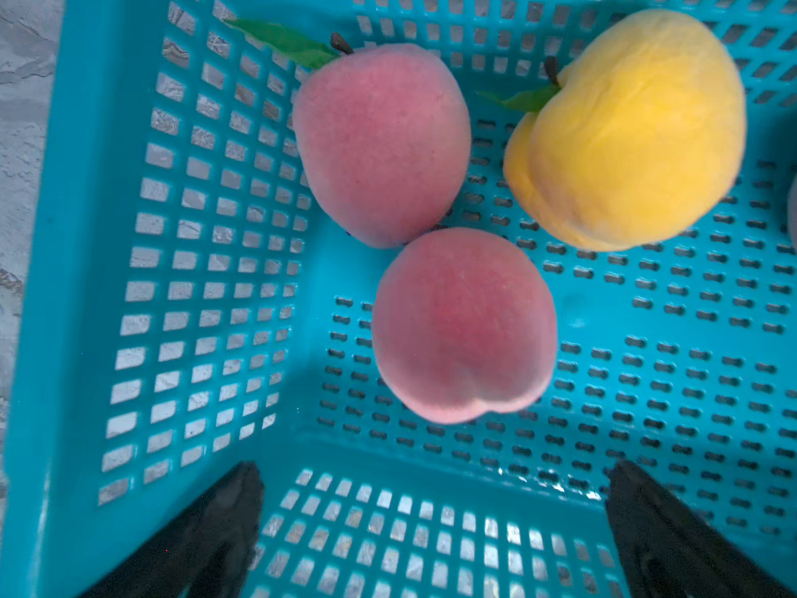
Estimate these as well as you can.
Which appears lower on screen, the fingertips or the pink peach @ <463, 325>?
In the picture, the fingertips appear lower than the pink peach @ <463, 325>.
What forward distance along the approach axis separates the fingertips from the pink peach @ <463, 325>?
3.5 centimeters ahead.
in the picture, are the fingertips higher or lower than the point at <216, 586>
In the picture, the fingertips appear higher than the point at <216, 586>.
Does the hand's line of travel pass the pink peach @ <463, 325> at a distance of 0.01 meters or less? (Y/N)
N.
